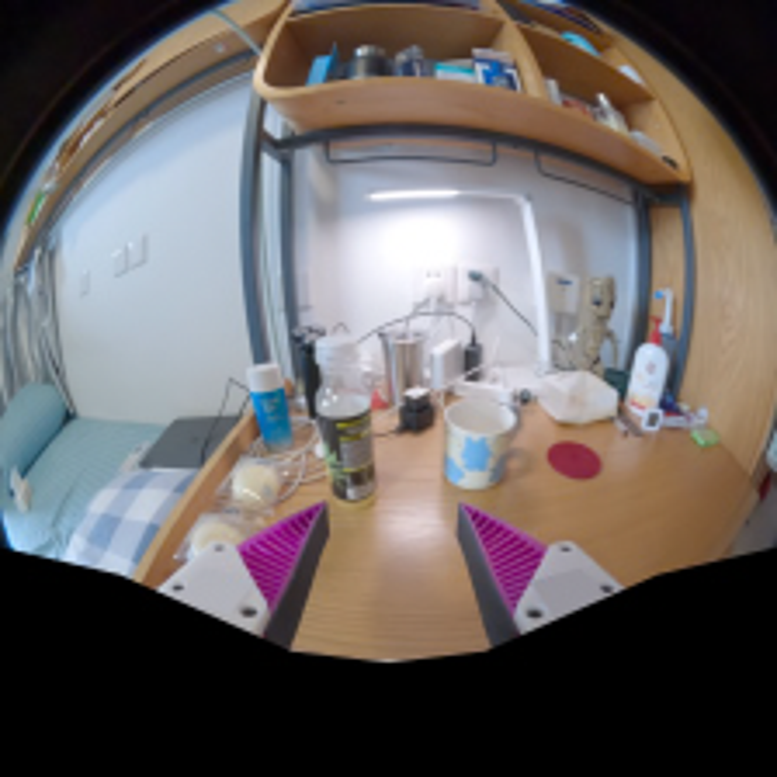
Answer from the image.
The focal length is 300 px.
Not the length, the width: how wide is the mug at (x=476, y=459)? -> The estimated width of the mug at (x=476, y=459) is 7.0cm.
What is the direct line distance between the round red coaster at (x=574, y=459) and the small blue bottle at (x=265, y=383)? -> The direct distance between the round red coaster at (x=574, y=459) and the small blue bottle at (x=265, y=383) works out to 44.0cm.
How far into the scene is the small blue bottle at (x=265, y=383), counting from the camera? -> From the lens, the small blue bottle at (x=265, y=383) is about 37.4cm away.
